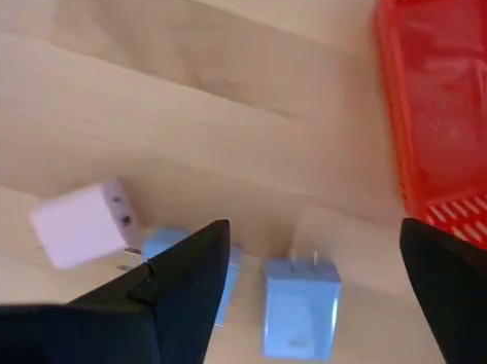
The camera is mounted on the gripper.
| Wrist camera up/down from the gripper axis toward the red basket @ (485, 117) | up |
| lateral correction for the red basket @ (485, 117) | right |
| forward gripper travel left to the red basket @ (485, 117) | 11.0 cm |
